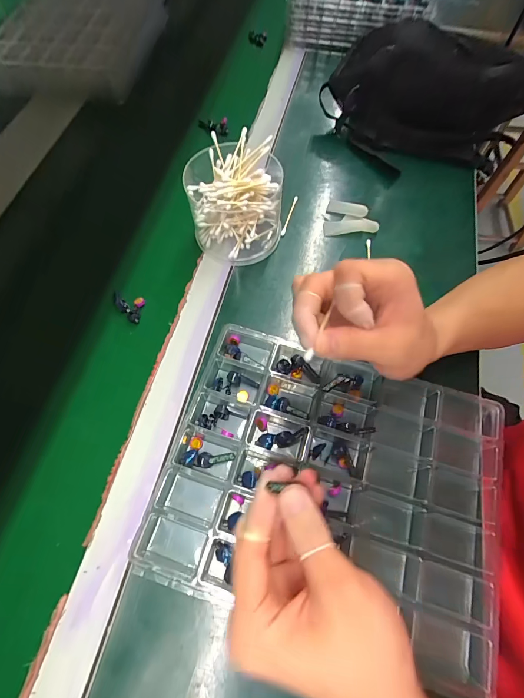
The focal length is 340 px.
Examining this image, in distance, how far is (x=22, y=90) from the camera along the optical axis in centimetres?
58.8

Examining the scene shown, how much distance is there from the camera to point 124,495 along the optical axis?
313mm

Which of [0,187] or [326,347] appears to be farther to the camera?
[0,187]

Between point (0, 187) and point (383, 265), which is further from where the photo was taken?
point (0, 187)

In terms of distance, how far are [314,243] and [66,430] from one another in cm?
76.1

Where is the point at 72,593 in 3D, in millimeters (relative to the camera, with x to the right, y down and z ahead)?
(-156, 202, 281)

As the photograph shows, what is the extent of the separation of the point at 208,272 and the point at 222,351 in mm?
112

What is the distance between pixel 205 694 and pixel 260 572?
0.158 m

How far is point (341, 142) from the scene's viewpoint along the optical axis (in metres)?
0.532

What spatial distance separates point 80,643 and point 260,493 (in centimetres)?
21.4

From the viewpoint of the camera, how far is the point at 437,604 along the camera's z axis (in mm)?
277

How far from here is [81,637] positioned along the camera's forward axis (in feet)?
0.890

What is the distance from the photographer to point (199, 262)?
422mm

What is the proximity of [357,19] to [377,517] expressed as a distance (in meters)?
0.503

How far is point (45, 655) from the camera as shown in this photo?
0.869ft

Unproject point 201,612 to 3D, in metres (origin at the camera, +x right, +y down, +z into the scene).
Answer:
(-0.049, 0.215, 0.277)

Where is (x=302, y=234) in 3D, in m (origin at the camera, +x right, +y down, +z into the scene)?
(0.054, -0.151, 0.448)

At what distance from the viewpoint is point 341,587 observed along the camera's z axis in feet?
0.556

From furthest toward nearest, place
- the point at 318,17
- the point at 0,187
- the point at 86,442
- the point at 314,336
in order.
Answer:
the point at 86,442 → the point at 0,187 → the point at 318,17 → the point at 314,336

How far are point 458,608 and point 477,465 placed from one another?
0.118 metres

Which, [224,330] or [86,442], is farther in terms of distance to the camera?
[86,442]

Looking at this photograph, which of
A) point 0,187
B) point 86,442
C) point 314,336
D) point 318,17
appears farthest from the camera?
point 86,442

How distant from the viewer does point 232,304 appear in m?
0.387
